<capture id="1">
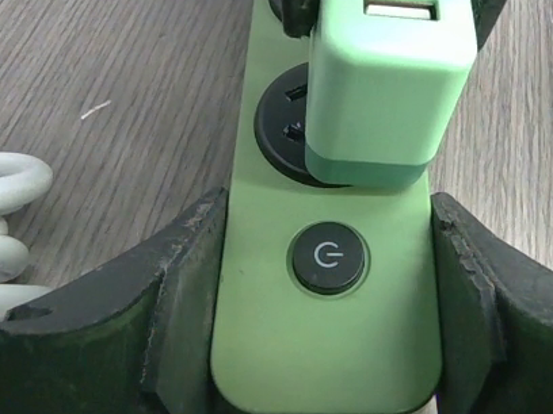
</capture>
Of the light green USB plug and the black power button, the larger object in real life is the light green USB plug.
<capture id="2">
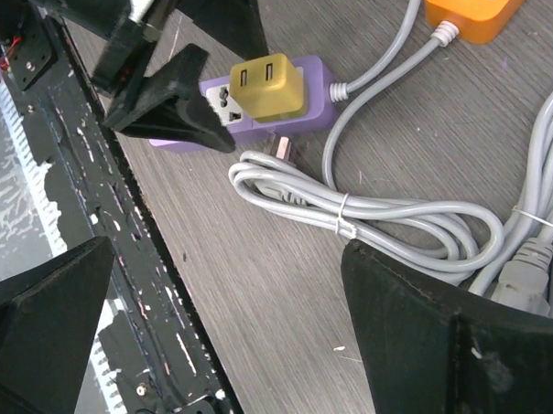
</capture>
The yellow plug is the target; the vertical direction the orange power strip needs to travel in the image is down.
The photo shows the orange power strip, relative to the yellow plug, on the right.
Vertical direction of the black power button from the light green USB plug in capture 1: down
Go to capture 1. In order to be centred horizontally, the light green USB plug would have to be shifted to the left.
